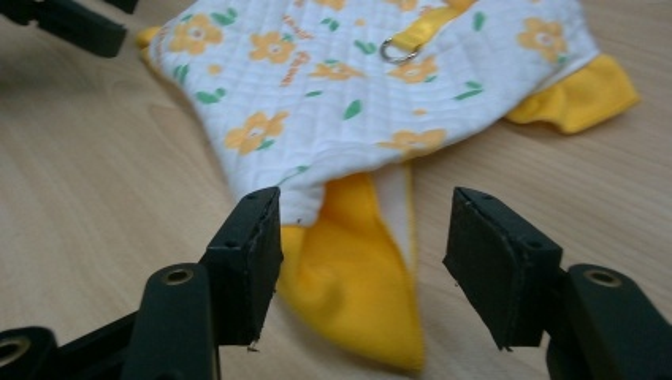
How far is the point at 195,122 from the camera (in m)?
0.200

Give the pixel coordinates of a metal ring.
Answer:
[395, 53]

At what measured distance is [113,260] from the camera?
5.93 inches

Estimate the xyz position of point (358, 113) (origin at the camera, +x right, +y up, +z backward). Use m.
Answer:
(0.011, 0.037, -0.166)

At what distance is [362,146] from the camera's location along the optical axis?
0.488 ft

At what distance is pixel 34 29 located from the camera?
0.286 metres

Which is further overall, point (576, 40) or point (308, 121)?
point (576, 40)

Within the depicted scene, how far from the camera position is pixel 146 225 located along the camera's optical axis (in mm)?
160

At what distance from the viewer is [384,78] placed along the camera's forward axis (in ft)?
0.639

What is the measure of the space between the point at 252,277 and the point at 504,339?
54mm

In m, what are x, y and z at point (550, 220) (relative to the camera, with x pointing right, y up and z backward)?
(0.092, -0.013, -0.146)

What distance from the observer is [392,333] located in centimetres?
11.9

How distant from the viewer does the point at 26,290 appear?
5.71 inches

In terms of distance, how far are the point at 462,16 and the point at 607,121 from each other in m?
0.098

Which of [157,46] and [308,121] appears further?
[157,46]

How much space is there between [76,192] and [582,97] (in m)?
0.263

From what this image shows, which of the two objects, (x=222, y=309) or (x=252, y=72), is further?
(x=252, y=72)

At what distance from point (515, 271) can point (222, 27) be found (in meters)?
0.206
